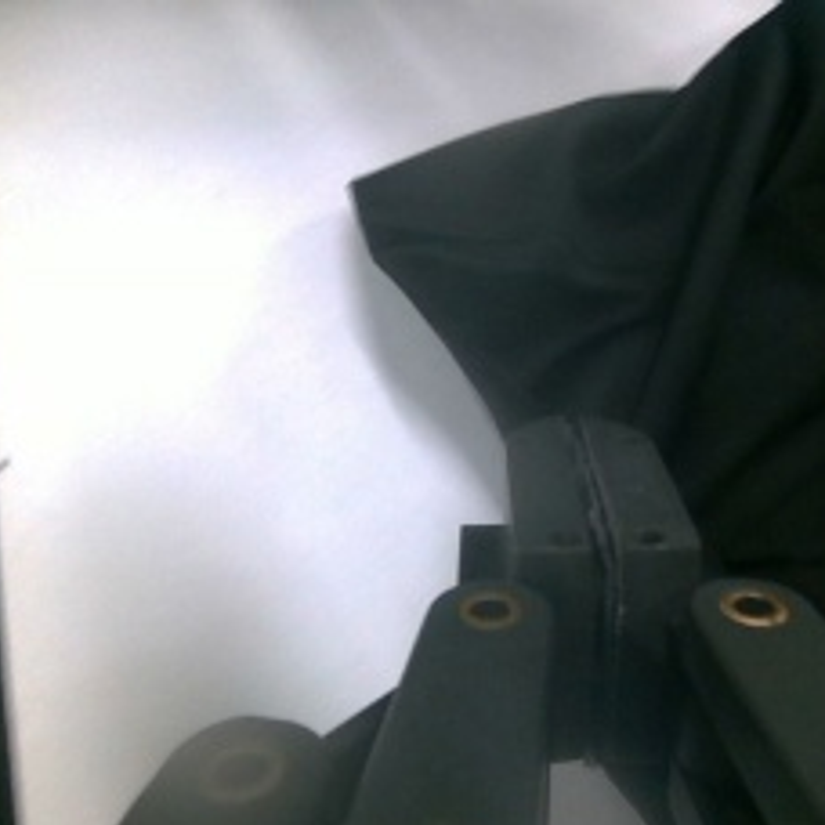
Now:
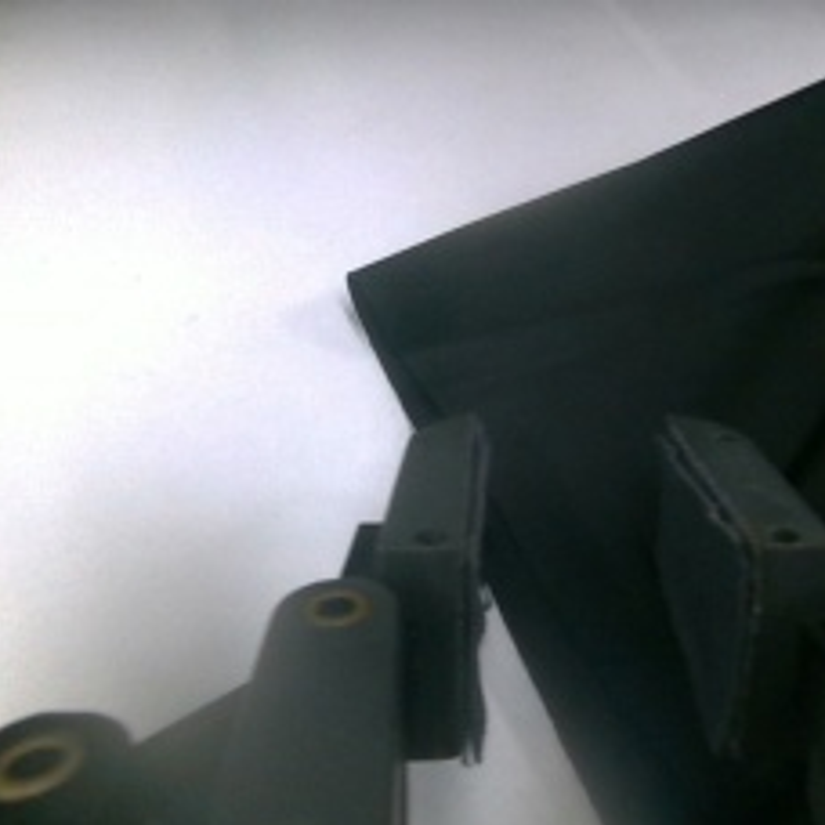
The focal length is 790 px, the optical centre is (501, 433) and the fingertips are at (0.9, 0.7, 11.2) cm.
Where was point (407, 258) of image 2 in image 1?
[404, 170]
